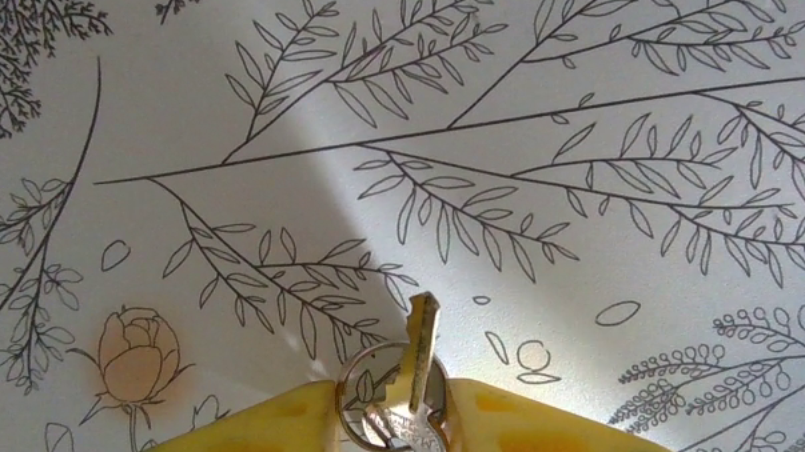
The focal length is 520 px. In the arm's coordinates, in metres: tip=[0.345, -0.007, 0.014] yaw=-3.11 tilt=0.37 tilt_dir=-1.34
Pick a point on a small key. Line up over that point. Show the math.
Small key: at (403, 419)
Going straight down, the gripper lands at: (392, 403)
Error right in the image ≈ 0.002 m
Error up in the image ≈ -0.003 m
Image right, in the arm's axes = (cos(yaw), sin(yaw)) = (cos(-3.11), sin(-3.11)) = (-1.000, -0.032)
Image up, in the arm's axes = (-sin(yaw), cos(yaw)) = (0.032, -1.000)
Move = error right × image right + error up × image up = 0.002 × (-1.000, -0.032) + (-0.003) × (0.032, -1.000) = (-0.002, 0.003) m
New position = tip + move = (0.345, -0.007) + (-0.002, 0.003) = (0.343, -0.004) m
Distance to move = √((-0.002)² + 0.003²) = 0.004 m
Lined up already (within 0.02 m)? 0.004 < 0.02, so yes
